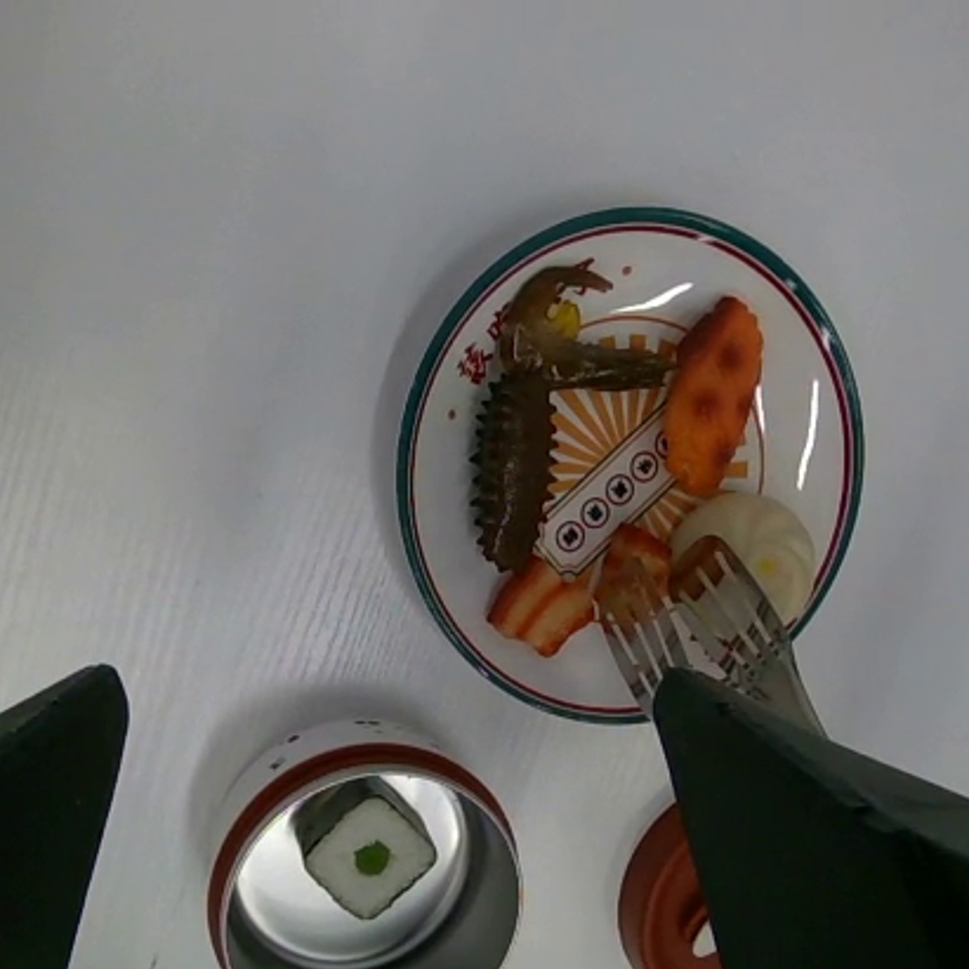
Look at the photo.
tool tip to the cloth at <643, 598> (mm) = Cloth not visible.
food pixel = <543, 607>
